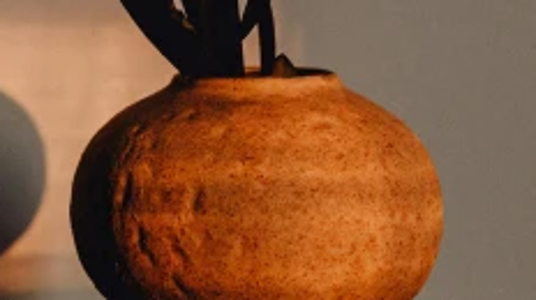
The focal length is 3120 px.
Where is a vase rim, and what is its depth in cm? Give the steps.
Pixel: (262, 81)
Edges: (174, 84), (338, 79)
Size in pixels = √((338 - 174)² + (84 - 79)²) = 164 px
Real size ≈ 5.5 cm
Depth = focal length × real size / size in pixels = 3120 × 5.5 / 164 = 104.6 cm
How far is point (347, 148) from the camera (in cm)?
102.6
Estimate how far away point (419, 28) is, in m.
1.292
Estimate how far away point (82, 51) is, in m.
1.285
